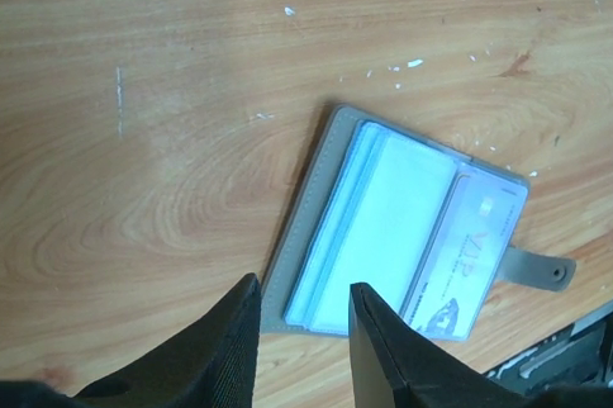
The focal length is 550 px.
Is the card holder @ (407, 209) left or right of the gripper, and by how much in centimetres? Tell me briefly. About 4.6 cm to the right, I think.
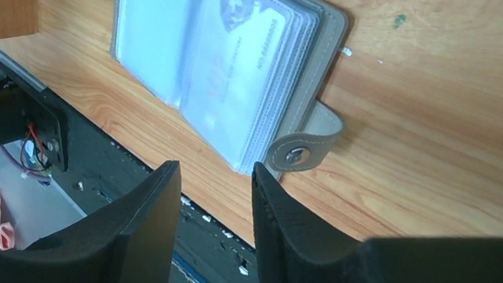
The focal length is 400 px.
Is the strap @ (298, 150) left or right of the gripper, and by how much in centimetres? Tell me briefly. About 3.7 cm to the right, I think.
